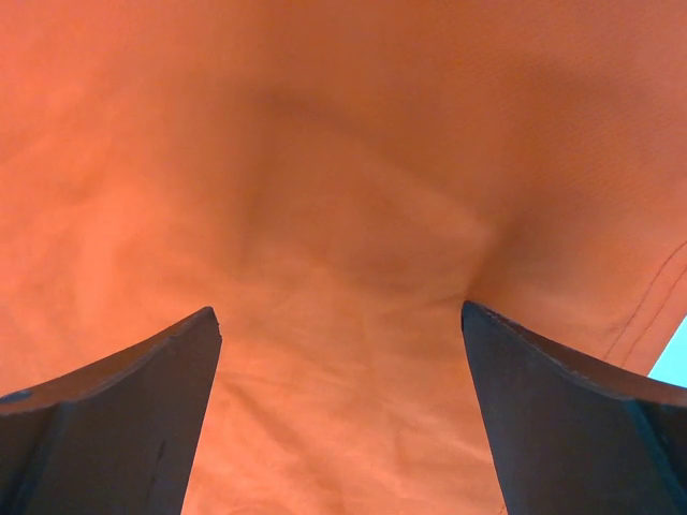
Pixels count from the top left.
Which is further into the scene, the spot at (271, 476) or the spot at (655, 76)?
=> The spot at (271, 476)
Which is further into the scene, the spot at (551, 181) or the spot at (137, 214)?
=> The spot at (137, 214)
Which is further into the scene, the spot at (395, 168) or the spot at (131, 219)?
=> The spot at (131, 219)
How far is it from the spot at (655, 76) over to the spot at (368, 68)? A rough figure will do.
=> About 8 centimetres
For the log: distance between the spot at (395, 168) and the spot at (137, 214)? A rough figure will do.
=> About 10 centimetres
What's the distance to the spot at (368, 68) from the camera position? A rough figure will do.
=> About 12 centimetres
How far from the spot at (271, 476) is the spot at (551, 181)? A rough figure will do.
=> About 20 centimetres
